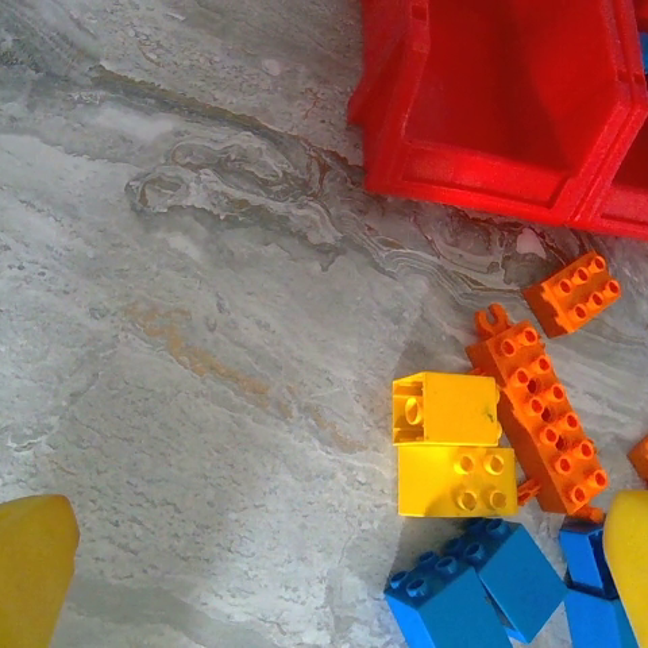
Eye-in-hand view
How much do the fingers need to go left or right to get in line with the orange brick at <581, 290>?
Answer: 13.8 centimeters right
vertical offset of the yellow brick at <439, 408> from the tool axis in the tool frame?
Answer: 6.3 centimeters down
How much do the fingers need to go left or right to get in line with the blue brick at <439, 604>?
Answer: 4.2 centimeters right
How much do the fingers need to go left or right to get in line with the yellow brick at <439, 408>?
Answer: 4.5 centimeters right
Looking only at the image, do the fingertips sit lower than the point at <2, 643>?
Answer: No
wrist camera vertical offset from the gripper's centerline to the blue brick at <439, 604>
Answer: 12.2 centimeters down
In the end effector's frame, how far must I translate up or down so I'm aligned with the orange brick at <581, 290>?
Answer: 3.9 centimeters down
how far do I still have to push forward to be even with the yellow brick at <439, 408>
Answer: About 12.7 centimeters
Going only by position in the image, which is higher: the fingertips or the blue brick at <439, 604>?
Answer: The fingertips
